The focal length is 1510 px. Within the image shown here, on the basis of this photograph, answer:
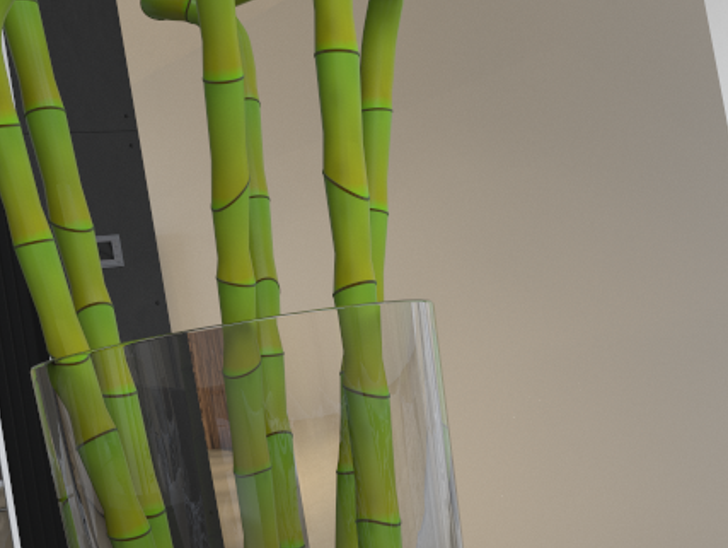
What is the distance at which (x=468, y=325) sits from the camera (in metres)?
6.55

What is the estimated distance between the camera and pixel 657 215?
5.70 m

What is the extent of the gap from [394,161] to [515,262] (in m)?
0.87

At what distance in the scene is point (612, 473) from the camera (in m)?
5.97

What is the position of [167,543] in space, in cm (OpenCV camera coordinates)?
(-9, 12, 66)

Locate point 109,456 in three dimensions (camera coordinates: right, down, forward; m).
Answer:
(-0.11, 0.08, 0.67)

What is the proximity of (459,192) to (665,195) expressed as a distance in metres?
1.13

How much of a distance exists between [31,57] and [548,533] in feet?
18.6

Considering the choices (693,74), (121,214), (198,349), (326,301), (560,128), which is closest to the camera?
(198,349)

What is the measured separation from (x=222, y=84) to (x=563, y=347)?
18.3 ft

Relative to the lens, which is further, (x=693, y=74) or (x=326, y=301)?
(x=326, y=301)

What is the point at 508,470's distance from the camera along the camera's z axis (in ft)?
21.1

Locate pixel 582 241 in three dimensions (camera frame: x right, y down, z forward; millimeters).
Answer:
(865, -127, 5999)

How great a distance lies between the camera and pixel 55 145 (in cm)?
80

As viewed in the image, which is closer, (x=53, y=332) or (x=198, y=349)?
(x=198, y=349)

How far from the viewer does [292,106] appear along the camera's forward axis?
24.3 feet

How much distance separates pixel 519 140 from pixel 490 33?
18.6 inches

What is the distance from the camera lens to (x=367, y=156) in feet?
2.69

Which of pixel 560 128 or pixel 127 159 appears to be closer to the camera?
pixel 127 159

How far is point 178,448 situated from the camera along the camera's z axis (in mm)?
656

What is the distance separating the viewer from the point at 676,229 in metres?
5.63

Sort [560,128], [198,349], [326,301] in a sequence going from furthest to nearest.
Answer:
[326,301], [560,128], [198,349]

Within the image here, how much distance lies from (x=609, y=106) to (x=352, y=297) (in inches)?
207
